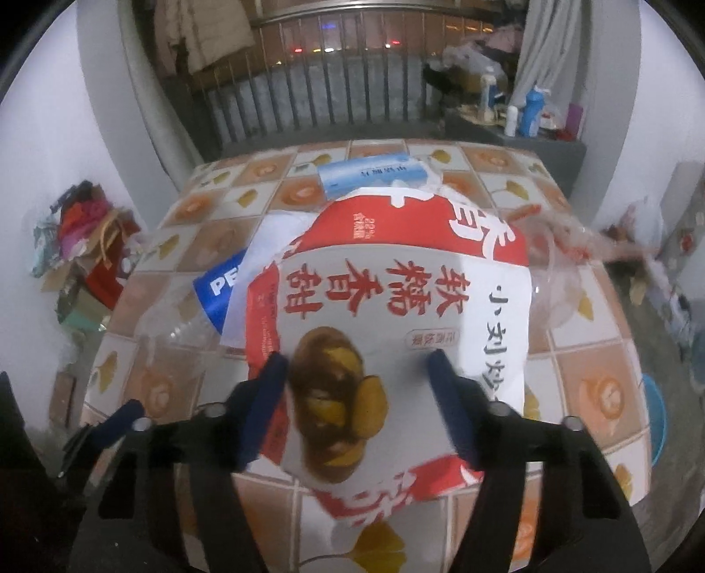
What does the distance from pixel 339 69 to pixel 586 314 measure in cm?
218.5

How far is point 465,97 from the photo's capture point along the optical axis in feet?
3.67

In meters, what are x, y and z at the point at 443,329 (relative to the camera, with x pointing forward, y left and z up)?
(0.110, -0.034, -0.016)

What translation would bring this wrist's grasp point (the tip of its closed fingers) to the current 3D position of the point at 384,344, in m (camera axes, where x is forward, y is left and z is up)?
(-0.022, -0.008, 0.015)

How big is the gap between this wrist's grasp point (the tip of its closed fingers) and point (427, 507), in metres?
0.11

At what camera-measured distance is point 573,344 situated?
0.620ft

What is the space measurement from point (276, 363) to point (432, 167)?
0.38m

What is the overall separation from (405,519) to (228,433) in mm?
141

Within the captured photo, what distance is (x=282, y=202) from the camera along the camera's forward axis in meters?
0.35

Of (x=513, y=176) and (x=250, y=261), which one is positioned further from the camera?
(x=513, y=176)

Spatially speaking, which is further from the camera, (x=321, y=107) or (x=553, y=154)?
(x=321, y=107)

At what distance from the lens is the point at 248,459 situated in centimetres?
6.2

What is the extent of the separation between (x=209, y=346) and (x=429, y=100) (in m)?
2.24

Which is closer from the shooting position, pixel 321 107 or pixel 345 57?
pixel 345 57

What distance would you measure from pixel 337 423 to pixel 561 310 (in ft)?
0.76

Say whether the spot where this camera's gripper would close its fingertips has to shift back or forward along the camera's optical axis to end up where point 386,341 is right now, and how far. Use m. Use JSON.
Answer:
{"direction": "back", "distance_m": 0.022}

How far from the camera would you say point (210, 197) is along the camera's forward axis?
1.274ft

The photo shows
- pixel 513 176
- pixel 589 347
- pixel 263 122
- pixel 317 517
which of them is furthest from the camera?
pixel 263 122

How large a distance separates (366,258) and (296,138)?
2067 mm

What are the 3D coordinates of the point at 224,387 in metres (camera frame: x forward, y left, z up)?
(0.195, 0.113, -0.079)

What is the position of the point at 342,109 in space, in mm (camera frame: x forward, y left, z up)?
(1798, 152, 1432)

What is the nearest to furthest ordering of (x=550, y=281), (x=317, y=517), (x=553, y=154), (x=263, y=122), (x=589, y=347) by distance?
(x=317, y=517), (x=589, y=347), (x=550, y=281), (x=553, y=154), (x=263, y=122)

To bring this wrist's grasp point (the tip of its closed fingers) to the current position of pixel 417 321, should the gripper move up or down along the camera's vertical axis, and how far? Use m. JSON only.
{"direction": "up", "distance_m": 0.025}

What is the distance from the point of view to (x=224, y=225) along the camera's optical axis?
0.33 metres

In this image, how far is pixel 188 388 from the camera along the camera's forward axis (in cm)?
19.3

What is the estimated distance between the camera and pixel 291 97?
1698mm

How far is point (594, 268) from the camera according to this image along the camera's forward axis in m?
0.24
